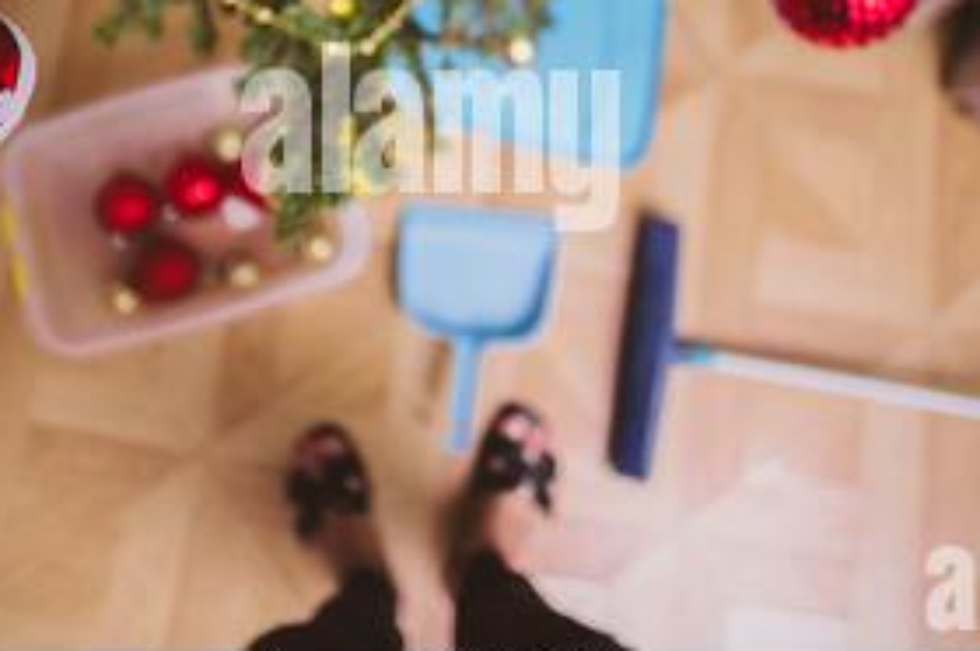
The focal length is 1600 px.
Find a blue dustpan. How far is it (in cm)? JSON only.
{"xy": [474, 288], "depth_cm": 194.6}
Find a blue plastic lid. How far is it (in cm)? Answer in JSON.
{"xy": [575, 43], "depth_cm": 194.8}
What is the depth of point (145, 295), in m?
1.921
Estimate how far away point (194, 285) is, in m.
1.941
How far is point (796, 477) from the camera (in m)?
1.971
